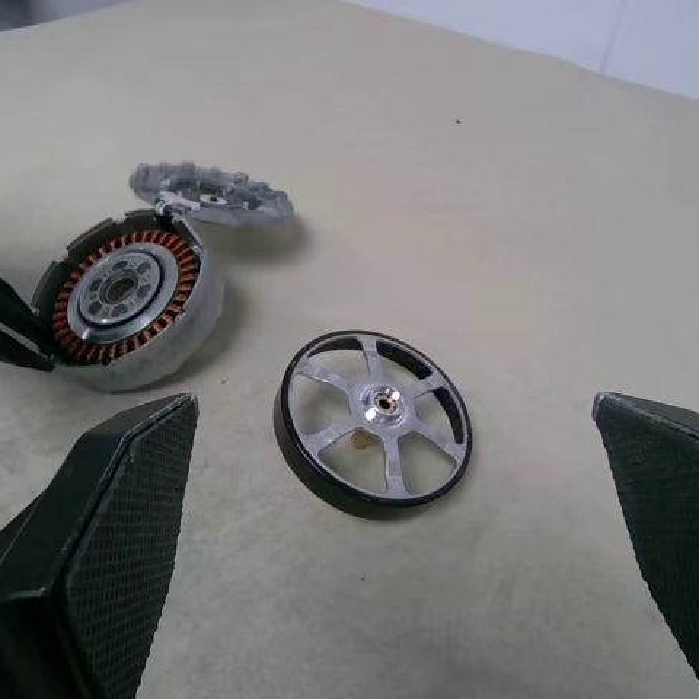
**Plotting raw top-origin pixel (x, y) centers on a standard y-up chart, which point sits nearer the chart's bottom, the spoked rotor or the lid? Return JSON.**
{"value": "the lid"}

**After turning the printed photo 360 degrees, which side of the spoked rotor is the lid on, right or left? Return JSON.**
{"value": "left"}

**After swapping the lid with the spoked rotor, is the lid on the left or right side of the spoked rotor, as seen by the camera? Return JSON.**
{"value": "right"}

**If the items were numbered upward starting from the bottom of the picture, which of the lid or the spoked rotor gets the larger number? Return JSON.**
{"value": "the lid"}

